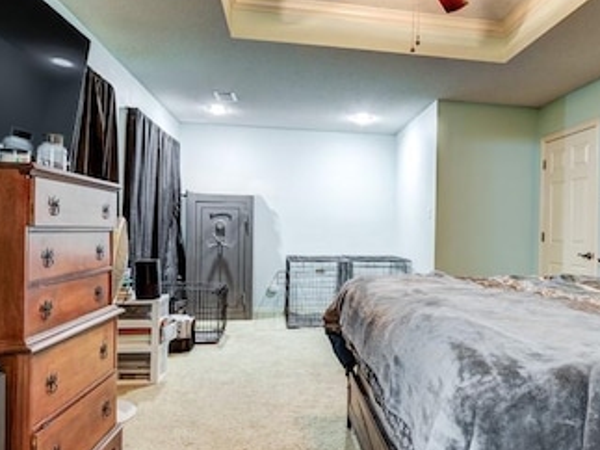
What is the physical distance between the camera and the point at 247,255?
584cm

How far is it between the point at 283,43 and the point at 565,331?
3.00m

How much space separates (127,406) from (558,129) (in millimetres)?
4457

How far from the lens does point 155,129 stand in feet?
16.0

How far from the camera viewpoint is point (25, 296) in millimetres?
1679

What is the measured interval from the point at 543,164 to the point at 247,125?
367cm

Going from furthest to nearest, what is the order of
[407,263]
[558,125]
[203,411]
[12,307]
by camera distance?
[407,263], [558,125], [203,411], [12,307]

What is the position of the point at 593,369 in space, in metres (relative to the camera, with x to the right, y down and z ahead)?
(0.58, 0.28, 0.83)

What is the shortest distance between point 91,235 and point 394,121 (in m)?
4.34

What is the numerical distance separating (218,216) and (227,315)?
3.86 ft

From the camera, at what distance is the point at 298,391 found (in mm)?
3217

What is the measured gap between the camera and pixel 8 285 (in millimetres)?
1668

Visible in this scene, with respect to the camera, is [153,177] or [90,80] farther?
[153,177]

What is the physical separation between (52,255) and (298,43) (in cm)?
238

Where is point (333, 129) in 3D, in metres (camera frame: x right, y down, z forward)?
(0.50, -1.27, 6.28)

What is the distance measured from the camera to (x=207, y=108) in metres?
5.58

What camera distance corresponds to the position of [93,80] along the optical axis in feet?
11.6

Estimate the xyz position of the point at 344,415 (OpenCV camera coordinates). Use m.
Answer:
(0.28, 1.12, 2.75)

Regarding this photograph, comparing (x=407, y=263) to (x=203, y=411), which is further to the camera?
(x=407, y=263)

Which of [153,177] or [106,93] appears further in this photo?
[153,177]

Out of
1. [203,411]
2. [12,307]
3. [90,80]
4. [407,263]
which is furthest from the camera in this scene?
[407,263]

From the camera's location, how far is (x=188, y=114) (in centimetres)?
589

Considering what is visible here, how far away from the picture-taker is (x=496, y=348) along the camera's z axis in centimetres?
96
